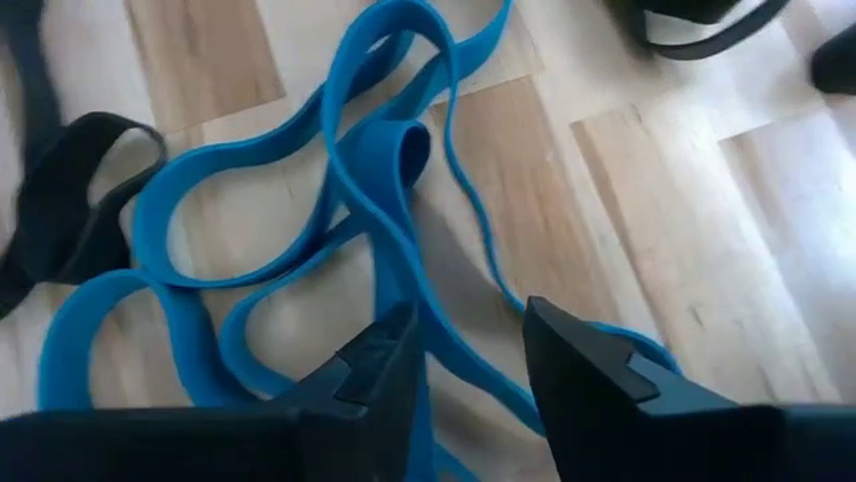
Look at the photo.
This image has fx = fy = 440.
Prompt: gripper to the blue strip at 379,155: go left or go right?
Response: Left.

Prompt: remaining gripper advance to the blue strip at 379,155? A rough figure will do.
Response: Roughly 2cm.

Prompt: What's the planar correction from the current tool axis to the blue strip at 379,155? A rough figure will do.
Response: 3cm left, 4cm up.

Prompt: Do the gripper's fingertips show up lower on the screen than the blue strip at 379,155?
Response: Yes.

